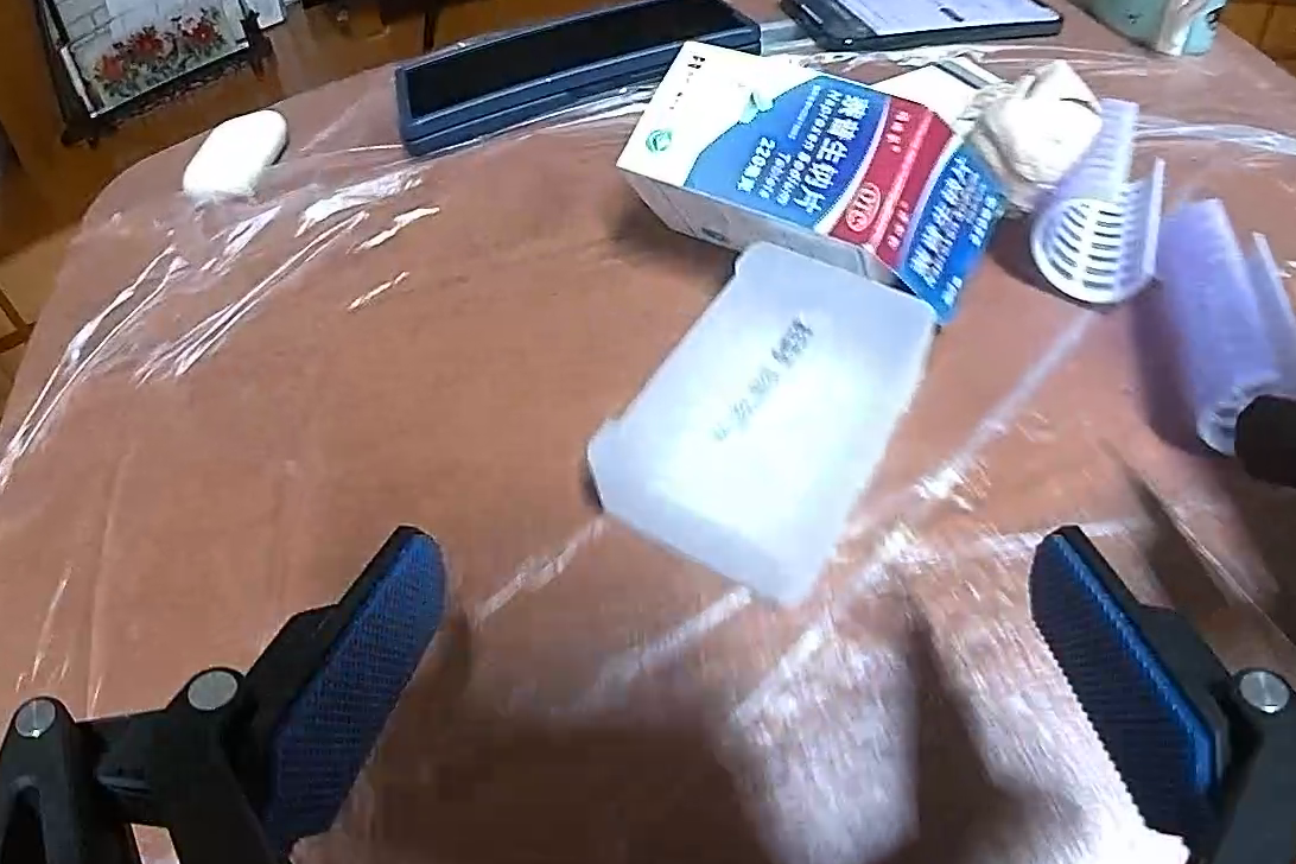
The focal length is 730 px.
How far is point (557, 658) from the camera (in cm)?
14.8
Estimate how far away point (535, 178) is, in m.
0.259
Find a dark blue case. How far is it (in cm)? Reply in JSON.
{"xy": [576, 68], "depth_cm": 27.8}
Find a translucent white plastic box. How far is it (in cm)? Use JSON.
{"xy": [760, 418], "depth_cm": 16.0}
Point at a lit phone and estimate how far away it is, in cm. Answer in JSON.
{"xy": [920, 8], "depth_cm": 33.7}
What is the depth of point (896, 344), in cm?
17.4
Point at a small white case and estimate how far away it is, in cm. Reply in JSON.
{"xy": [234, 153], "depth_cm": 26.4}
